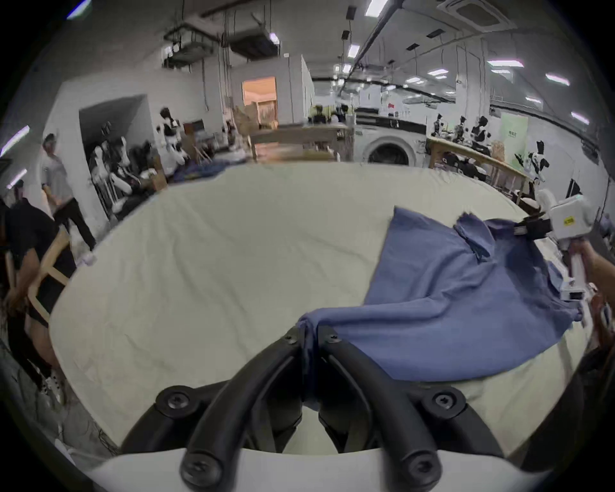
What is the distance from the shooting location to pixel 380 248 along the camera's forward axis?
1.068 ft

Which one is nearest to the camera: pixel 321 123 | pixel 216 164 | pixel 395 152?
pixel 216 164

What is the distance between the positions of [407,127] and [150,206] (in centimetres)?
162.0

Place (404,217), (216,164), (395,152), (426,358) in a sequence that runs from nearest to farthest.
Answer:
(426,358) < (404,217) < (216,164) < (395,152)

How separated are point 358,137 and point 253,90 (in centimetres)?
583.8

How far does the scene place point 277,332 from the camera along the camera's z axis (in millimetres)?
207

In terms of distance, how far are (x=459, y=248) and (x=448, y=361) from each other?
0.25 m

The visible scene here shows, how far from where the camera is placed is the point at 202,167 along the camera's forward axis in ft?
2.68

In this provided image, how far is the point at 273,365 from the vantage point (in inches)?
3.00

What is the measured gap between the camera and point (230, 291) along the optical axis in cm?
25.5

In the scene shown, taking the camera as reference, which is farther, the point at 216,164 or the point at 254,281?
the point at 216,164

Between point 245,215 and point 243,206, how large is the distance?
5.4cm

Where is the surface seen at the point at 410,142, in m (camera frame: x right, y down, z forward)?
(0.776, -0.787, 1.090)

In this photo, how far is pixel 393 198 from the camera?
19.79 inches

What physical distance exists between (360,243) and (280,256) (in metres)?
0.15

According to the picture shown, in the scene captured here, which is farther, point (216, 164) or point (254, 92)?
point (254, 92)

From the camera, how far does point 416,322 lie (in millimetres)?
170

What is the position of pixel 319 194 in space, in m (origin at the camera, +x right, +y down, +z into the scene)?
(0.034, -0.152, 0.523)

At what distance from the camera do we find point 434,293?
21.5cm

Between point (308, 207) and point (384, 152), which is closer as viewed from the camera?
point (308, 207)

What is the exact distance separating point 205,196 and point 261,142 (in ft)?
3.39

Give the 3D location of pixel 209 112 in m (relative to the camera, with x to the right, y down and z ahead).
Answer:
(-2.983, -4.083, 4.062)

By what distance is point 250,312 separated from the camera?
0.23 m
